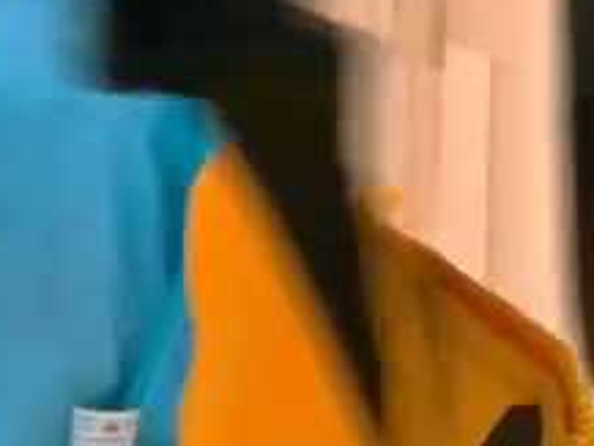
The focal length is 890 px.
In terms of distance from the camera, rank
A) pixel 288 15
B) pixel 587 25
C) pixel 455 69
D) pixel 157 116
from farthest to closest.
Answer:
pixel 455 69
pixel 157 116
pixel 587 25
pixel 288 15

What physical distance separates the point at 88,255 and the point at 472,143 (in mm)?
173

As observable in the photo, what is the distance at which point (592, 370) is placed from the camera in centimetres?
16.1

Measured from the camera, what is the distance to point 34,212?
0.296 meters

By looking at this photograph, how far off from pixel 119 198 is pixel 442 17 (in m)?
0.171

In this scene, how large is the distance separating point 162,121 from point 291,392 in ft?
0.558

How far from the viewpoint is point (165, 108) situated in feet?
1.103

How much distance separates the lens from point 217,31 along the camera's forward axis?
0.117 meters

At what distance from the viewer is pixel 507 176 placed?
0.395 m

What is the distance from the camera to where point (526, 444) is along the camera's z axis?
88 millimetres

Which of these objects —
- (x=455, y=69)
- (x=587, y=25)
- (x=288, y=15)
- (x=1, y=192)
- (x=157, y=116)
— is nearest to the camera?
(x=288, y=15)

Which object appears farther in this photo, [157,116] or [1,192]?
[157,116]

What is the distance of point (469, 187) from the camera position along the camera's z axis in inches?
15.26

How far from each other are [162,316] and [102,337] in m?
0.022

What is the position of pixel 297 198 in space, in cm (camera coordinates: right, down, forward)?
(0.0, -0.3, 13.1)

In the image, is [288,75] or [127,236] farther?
[127,236]

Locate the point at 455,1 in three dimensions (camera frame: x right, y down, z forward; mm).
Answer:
(72, -100, 405)

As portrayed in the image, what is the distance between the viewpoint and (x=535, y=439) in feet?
0.296

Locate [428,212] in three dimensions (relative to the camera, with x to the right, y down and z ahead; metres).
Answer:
(0.056, -0.005, 0.379)

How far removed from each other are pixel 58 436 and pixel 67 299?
4.5cm

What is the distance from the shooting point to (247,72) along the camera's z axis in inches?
4.71

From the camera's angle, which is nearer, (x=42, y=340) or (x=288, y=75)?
(x=288, y=75)
